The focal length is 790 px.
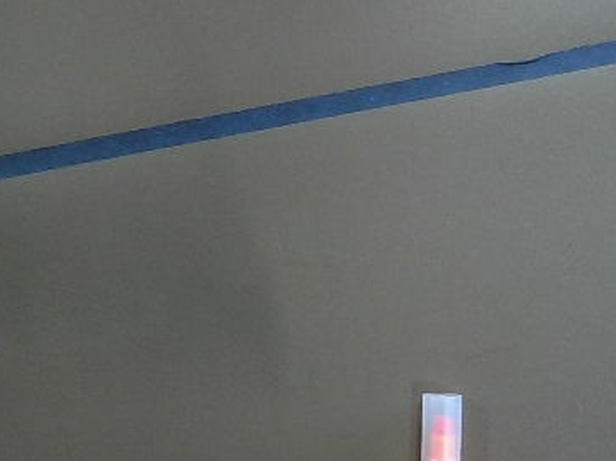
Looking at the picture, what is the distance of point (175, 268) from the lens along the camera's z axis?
0.33 m

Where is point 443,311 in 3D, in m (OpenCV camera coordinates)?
(0.056, 0.033, 0.321)

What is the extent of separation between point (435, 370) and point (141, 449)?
0.397 feet

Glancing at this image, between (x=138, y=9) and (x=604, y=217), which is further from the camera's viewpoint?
(x=138, y=9)

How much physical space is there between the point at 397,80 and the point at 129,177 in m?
0.12

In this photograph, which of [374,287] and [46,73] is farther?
[46,73]

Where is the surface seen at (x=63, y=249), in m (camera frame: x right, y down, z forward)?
(-0.100, 0.008, 0.340)

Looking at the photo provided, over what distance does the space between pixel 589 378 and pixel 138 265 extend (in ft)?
0.62

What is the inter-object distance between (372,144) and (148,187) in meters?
0.10

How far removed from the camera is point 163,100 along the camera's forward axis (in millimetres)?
345

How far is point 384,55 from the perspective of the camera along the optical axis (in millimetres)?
338

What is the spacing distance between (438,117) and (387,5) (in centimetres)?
5.5

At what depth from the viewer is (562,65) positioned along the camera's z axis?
1.080 feet

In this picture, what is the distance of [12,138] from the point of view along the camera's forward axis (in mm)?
349

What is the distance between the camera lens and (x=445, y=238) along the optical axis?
32.5cm

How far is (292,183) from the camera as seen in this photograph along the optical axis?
0.33 meters

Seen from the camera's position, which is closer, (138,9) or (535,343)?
(535,343)

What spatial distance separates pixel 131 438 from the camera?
32.7cm

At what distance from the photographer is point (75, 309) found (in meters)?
0.34

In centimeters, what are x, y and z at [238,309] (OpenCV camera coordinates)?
(-2.8, 3.2, 32.9)

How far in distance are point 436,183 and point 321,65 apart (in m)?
0.07
